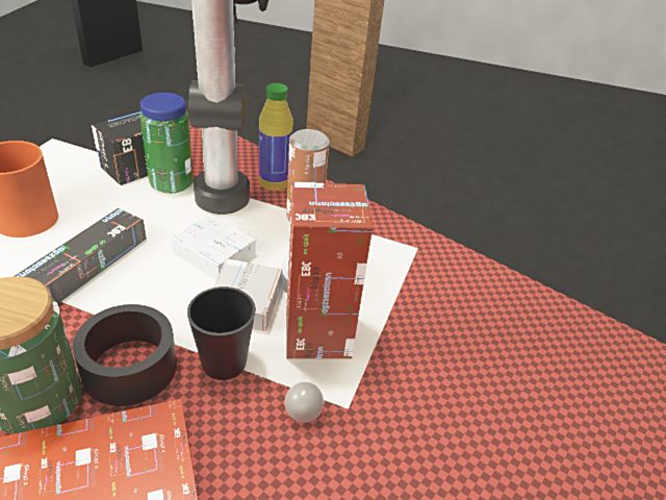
the bottle at <275, 139> depth beyond the mug at <25, 191> - 11.3 cm
the box at <86, 253> z distance from camera - 71.8 cm
point <66, 376> to the bottle at <275, 139> dist - 44.6 cm
